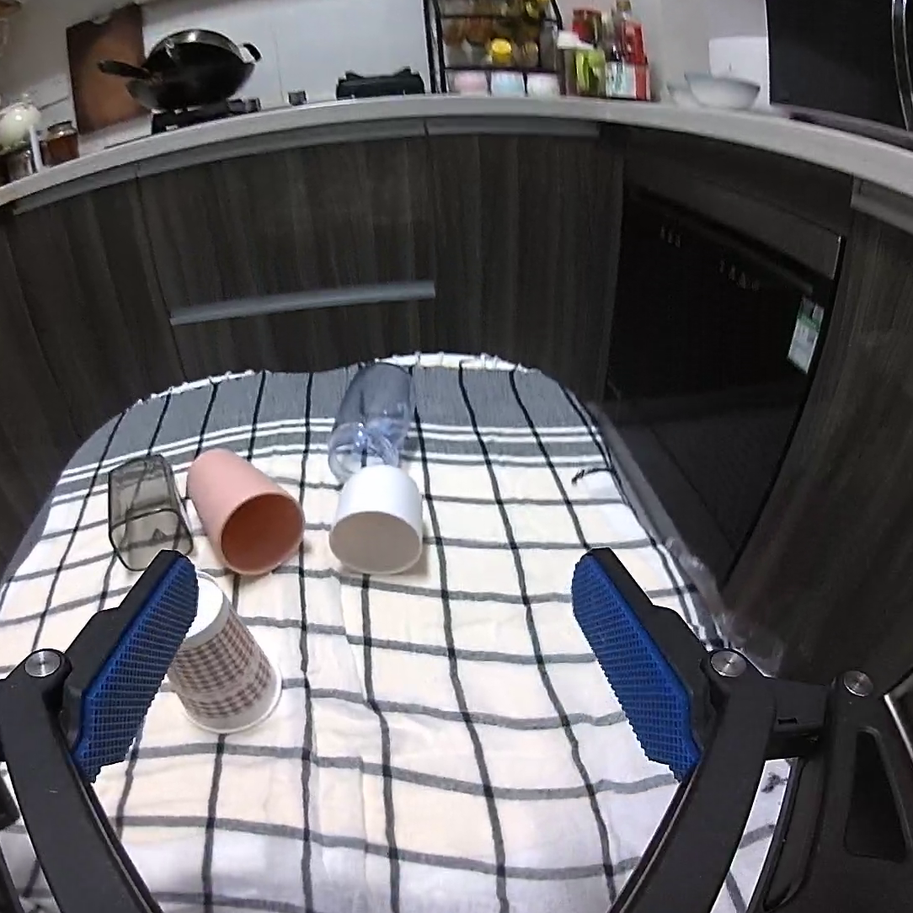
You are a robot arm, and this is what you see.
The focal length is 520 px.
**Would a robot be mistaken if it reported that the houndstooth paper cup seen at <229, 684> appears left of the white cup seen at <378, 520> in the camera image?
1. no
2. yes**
1

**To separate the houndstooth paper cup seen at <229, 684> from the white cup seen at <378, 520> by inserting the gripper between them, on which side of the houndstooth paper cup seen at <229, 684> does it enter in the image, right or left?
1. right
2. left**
1

